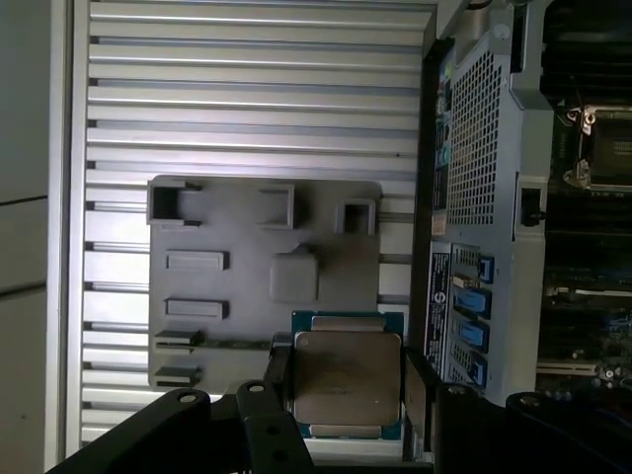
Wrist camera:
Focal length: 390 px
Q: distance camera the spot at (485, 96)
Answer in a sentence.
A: The spot at (485, 96) is at a depth of 24.5cm.
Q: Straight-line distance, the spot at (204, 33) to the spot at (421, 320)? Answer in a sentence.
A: Going straight from the spot at (204, 33) to the spot at (421, 320) covers 33.8cm.
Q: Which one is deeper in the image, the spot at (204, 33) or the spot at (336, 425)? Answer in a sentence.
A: In this photo, of the spot at (336, 425) and the spot at (204, 33), the more distant one is the spot at (204, 33).
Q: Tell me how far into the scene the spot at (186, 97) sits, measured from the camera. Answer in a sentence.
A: The range from the camera to the spot at (186, 97) is 37.2cm.
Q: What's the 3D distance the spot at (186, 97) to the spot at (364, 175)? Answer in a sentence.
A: The distance separating the spot at (186, 97) and the spot at (364, 175) is roughly 18.7cm.
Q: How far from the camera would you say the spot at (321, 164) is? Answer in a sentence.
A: The camera is separated from the spot at (321, 164) by 37.2cm.
